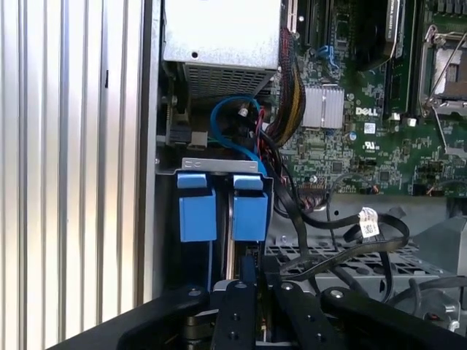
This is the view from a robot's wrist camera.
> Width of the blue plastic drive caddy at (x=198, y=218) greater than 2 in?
No
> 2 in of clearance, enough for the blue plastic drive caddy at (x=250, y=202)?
Yes
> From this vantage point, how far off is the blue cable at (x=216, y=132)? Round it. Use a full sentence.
Seen from the camera, the blue cable at (x=216, y=132) lies at a depth of 9 in.
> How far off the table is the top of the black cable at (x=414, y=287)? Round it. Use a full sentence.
Measured up from the table, the highest point of the black cable at (x=414, y=287) is at 6 in.
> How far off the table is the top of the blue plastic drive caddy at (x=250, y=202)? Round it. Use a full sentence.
The top of the blue plastic drive caddy at (x=250, y=202) is 7 in above the table.
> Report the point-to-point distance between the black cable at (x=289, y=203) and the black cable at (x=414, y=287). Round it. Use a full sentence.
The distance of the black cable at (x=289, y=203) from the black cable at (x=414, y=287) is about 4 in.
